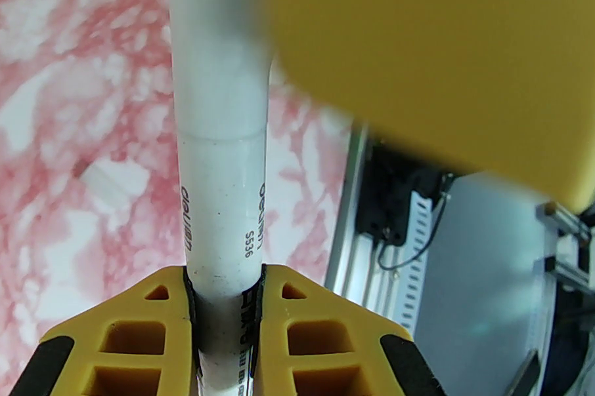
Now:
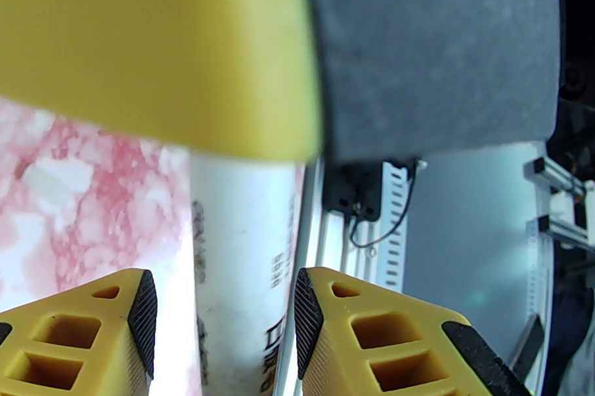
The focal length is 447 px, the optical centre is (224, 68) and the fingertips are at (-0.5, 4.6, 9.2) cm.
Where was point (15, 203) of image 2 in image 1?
[70, 200]
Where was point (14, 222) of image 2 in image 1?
[68, 219]
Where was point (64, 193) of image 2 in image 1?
[120, 195]
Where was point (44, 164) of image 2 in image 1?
[103, 165]
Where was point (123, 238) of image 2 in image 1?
[172, 243]
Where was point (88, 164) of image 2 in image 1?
[145, 169]
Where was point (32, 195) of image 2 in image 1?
[88, 193]
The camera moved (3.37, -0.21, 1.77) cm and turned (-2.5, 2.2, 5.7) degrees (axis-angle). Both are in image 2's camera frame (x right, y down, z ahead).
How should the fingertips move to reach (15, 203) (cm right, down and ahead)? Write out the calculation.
Match in image 1: (70, 200)
Lens distortion: too large to triangulate
Estimated depth: about 26.3 cm
Right of the camera: about -14.0 cm
Down from the camera: about 9.1 cm
Offset = (right, down, depth) - fingertips = (-14.0, 9.1, 26.3) - (-0.5, 4.6, 9.2) = (-13.5, 4.5, 17.1) cm
Between the fingers? no
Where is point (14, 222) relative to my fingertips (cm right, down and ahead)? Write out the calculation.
Match in image 1: (68, 219)
Lens distortion: too large to triangulate
Estimated depth: about 25.8 cm
Right of the camera: about -14.0 cm
Down from the camera: about 10.3 cm
Offset = (right, down, depth) - fingertips = (-14.0, 10.3, 25.8) - (-0.5, 4.6, 9.2) = (-13.5, 5.7, 16.6) cm
Between the fingers? no
